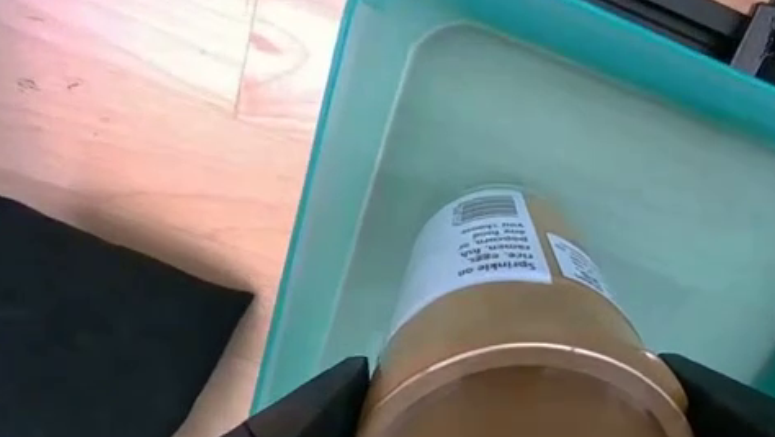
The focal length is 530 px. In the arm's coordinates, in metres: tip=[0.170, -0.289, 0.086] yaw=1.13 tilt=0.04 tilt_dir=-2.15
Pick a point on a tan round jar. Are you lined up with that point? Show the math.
Tan round jar: at (517, 408)
Where the gripper would land: (513, 377)
Gap right in the picture ≈ 0.000 m
Gap up in the picture ≈ 0.005 m (measured in the arm's xy plane; from this camera angle, the point appears below the landing spot)
Picture right, in the arm's axes = (cos(yaw), sin(yaw)) = (cos(1.13), sin(1.13)) = (0.427, 0.904)
Picture up, in the arm's axes = (-sin(yaw), cos(yaw)) = (-0.904, 0.427)
Move = gap right × picture right + gap up × picture up = 0.000 × (0.427, 0.904) + 0.005 × (-0.904, 0.427) = (-0.005, 0.002) m
New position = tip + move = (0.170, -0.289) + (-0.005, 0.002) = (0.165, -0.287) m
Distance to move = √((-0.005)² + 0.002²) = 0.005 m
Lined up (within 0.02 m)? 0.005 < 0.02, so yes
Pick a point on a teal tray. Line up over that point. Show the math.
Teal tray: at (721, 205)
Where the gripper would land: (513, 377)
Gap right in the picture ≈ 0.079 m
Gap up in the picture ≈ 0.018 m
Picture right, in the arm's axes = (cos(yaw), sin(yaw)) = (cos(1.13), sin(1.13)) = (0.427, 0.904)
Picture up, in the arm's axes = (-sin(yaw), cos(yaw)) = (-0.904, 0.427)
Move = gap right × picture right + gap up × picture up = 0.079 × (0.427, 0.904) + 0.018 × (-0.904, 0.427) = (0.017, 0.079) m
New position = tip + move = (0.170, -0.289) + (0.017, 0.079) = (0.187, -0.210) m
Distance to move = √(0.017² + 0.079²) = 0.081 m
Lined up before moving (within 0.02 m)? 0.081 ≥ 0.02, so no
